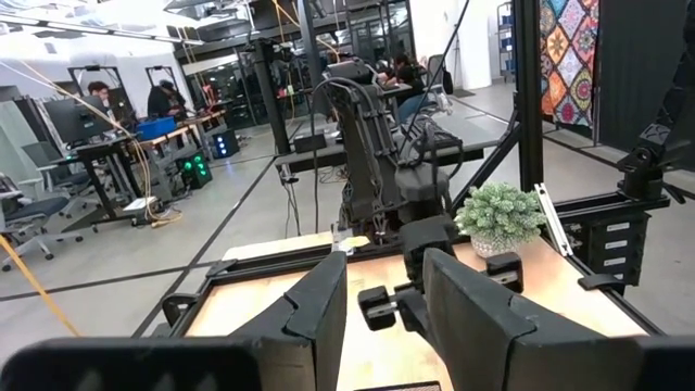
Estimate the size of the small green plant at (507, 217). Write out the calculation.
Real span ≈ 13.6 cm
Edges: (469, 199), (538, 232)
Span in the image = √((538 − 469)² + (232 − 199)²) = 76 px
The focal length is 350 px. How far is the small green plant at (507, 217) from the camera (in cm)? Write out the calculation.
Depth = focal length × real span / span in the image = 350 × 13.6 / 76 = 62.6 cm
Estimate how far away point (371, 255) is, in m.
0.778
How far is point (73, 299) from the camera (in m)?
2.648
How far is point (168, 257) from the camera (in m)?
3.019
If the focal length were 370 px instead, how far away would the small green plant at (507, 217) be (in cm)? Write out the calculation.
Depth = focal length × real span / span in the image = 370 × 13.6 / 76 = 66.2 cm
